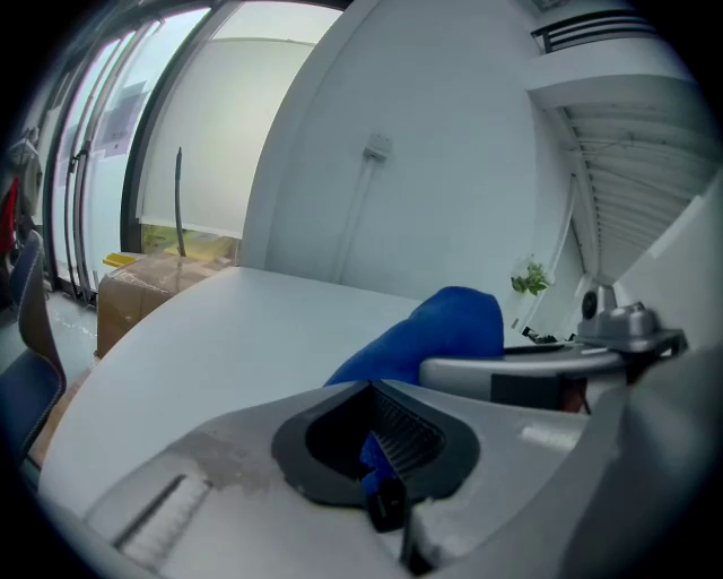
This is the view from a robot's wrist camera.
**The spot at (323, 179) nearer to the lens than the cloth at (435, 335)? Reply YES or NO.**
NO

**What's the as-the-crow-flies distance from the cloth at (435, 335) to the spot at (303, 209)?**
58.5 centimeters

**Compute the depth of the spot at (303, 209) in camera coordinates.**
52.6 centimeters

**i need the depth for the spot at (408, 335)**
10.3 centimeters

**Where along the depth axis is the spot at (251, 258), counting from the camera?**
51.7 centimeters

